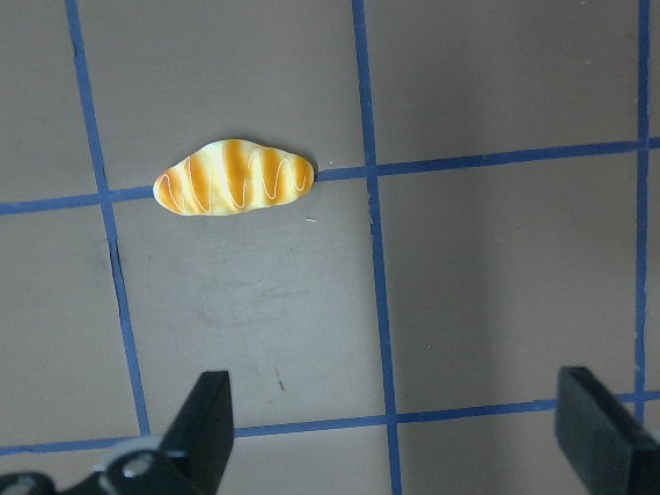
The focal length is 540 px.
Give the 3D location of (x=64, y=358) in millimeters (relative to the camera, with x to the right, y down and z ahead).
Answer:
(-250, 105, 522)

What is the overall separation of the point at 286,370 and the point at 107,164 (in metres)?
0.24

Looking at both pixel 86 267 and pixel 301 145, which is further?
pixel 86 267

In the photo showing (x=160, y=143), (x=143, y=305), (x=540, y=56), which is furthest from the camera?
(x=143, y=305)

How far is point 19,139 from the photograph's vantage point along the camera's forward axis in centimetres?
48.2

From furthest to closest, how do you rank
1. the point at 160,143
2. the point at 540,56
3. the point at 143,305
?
the point at 143,305 > the point at 160,143 > the point at 540,56

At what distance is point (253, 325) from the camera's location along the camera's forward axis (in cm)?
50.7

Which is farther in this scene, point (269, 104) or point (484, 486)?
point (484, 486)

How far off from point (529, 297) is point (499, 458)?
0.17 m

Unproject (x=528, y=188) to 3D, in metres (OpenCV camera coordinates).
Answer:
(0.175, -0.052, 0.469)

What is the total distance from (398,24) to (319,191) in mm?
154

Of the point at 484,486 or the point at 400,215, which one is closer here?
the point at 400,215

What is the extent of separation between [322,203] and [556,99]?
21.9 cm

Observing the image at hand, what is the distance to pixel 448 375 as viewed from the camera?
1.666 ft

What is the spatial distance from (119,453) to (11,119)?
32.5 cm

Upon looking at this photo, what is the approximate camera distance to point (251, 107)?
1.530ft

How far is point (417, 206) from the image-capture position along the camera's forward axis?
47.7cm

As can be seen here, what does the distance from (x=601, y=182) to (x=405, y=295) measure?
0.20m

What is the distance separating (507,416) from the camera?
51.4 cm

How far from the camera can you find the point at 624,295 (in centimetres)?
48.4

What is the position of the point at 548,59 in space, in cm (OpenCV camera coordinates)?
(18.3, -15.8, 44.7)

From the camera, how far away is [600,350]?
0.50m

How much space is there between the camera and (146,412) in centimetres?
53.0
